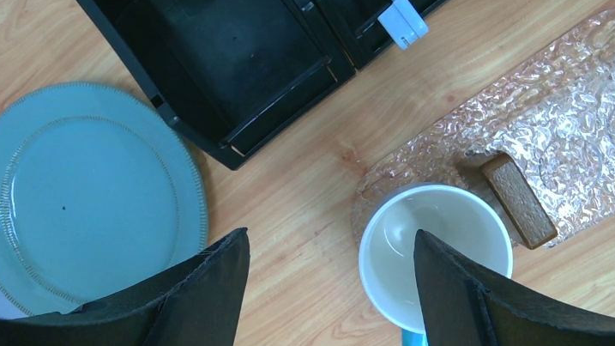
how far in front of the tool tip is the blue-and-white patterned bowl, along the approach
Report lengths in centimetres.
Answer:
I can't see the blue-and-white patterned bowl here.
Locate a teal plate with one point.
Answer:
(x=75, y=198)
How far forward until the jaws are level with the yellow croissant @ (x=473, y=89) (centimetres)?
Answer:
I can't answer that: there isn't a yellow croissant in the photo.
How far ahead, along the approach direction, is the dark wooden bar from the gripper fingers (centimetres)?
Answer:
5.2 cm
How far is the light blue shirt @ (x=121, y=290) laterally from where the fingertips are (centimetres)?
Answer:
I can't see the light blue shirt here.
